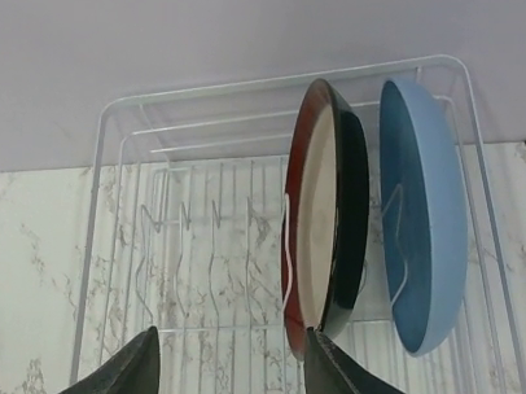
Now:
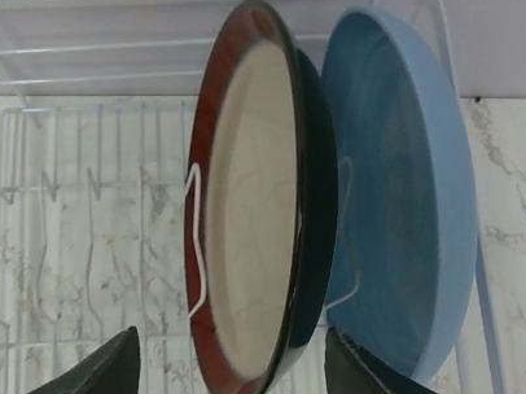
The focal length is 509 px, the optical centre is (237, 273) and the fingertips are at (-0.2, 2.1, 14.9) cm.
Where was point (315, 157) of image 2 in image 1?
[349, 189]
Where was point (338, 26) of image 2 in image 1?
[382, 93]
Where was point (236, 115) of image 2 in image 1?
[316, 163]
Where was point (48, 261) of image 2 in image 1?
[181, 275]
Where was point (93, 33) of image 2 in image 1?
[218, 113]
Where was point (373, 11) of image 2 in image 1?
[395, 78]
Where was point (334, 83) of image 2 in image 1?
[388, 135]
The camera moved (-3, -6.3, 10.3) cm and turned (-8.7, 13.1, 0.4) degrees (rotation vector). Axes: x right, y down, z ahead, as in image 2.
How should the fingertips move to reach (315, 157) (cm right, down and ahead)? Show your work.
In image 1: (349, 189)
Lens distortion: small
Corrected for the turn = (349, 189) rotated by (8.7, -13.1, -0.4) degrees = (232, 109)
Shift in x = 232 - 315 = -83 px
Pixels from centre = 232 - 237 = -5 px
Depth = (focal length * move right - pixels from centre * move ahead) / shift = (509 * (-3) - (-5) * 10.3) / (-83) = (-1527 - (-51.5)) / (-83) = -1475.5 / (-83) = 17.8 cm
Right of the camera = (x - centre x) * depth / focal length = (315 - 237) * 17.8 / 509 = 2.7 cm
Down from the camera = (y - centre y) * depth / focal length = (157 - 273) * 17.8 / 509 = -4.1 cm
From the fingertips = (right, down, depth) - fingertips = (2.7, -4.1, 17.8) - (-0.2, 2.1, 14.9) = (2.9, -6.2, 2.9) cm
Would closing now pinch that exact spot? no
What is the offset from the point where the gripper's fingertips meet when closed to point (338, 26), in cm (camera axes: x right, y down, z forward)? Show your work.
In image 1: (382, 93)
Lens distortion: small
Corrected for the turn = (382, 93) rotated by (8.7, -13.1, -0.4) degrees = (266, 9)
Shift in x = 266 - 338 = -72 px
Pixels from centre = 266 - 237 = 29 px
Depth = (focal length * move right - pixels from centre * move ahead) / shift = (509 * (-3) - 29 * 10.3) / (-72) = (-1527 - 298.7) / (-72) = -1825.7 / (-72) = 25.4 cm
Right of the camera = (x - centre x) * depth / focal length = (338 - 237) * 25.4 / 509 = 5.0 cm
Down from the camera = (y - centre y) * depth / focal length = (26 - 273) * 25.4 / 509 = -12.3 cm
From the fingertips = (right, down, depth) - fingertips = (5.0, -12.3, 25.4) - (-0.2, 2.1, 14.9) = (5.2, -14.4, 10.5) cm
Would closing now pinch that exact spot? no
